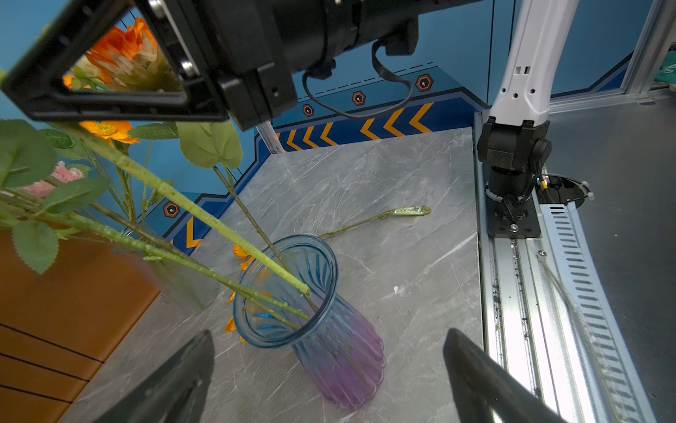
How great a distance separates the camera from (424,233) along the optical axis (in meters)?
0.457

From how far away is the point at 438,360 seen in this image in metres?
0.316

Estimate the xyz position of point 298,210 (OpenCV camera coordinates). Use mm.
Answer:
(-85, 10, 645)

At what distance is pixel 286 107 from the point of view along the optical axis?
0.351ft

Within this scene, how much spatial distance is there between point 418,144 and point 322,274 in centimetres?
54.2

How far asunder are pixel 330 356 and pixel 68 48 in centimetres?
27.3

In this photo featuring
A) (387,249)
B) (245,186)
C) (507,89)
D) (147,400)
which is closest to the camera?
(147,400)

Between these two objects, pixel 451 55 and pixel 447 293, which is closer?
pixel 447 293

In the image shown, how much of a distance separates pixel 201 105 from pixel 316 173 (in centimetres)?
63.6

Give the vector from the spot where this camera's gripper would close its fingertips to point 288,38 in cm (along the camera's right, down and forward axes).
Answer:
(-1.9, -12.7, 2.0)

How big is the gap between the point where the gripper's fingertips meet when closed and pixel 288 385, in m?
0.339

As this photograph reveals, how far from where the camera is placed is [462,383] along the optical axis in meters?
0.084

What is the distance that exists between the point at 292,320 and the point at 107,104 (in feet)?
0.688

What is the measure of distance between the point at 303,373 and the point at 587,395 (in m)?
0.338

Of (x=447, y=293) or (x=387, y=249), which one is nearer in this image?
(x=447, y=293)

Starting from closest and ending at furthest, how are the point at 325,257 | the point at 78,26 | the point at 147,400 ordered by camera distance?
the point at 147,400 → the point at 78,26 → the point at 325,257

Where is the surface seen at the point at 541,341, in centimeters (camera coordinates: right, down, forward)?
(26.5, 15.6, 29.5)

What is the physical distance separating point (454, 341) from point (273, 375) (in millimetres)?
376

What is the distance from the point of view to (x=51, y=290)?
47.8 cm

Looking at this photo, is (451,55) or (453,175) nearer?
(453,175)

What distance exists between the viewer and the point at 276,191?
0.755m

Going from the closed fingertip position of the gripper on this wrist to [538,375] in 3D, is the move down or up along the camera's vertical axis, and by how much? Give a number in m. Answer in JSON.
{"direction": "down", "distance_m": 0.133}

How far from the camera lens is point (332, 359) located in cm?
24.7

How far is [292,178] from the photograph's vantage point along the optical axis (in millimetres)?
777

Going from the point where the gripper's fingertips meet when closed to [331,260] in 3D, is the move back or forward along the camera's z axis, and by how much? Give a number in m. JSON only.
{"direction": "forward", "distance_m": 0.119}

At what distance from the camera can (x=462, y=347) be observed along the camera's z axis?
0.085 m

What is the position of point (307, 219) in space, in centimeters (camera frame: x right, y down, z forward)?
(-5.6, 2.9, 60.7)
